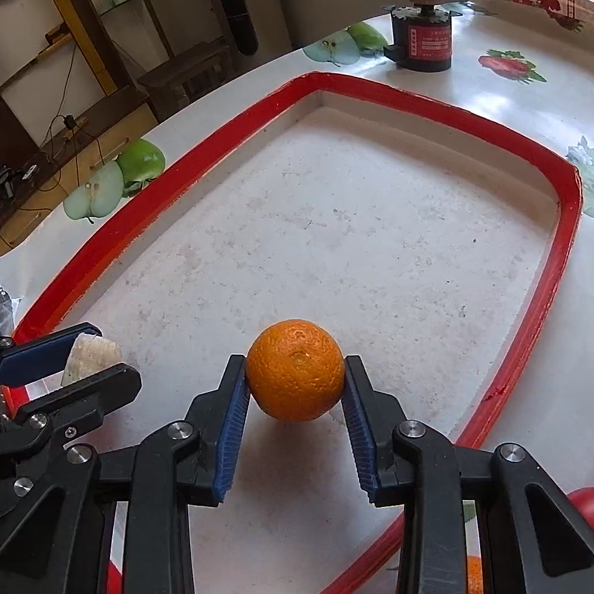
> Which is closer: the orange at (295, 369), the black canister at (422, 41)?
the orange
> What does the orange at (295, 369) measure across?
1.3 inches
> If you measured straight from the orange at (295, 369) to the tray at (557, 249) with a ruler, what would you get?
5.3 inches
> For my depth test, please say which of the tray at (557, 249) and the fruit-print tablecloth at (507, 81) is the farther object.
the fruit-print tablecloth
